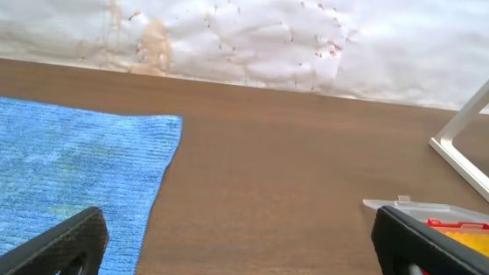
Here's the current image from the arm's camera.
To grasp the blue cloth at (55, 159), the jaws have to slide left.
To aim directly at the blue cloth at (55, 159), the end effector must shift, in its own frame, down.
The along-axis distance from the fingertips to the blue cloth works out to 20.1 cm.
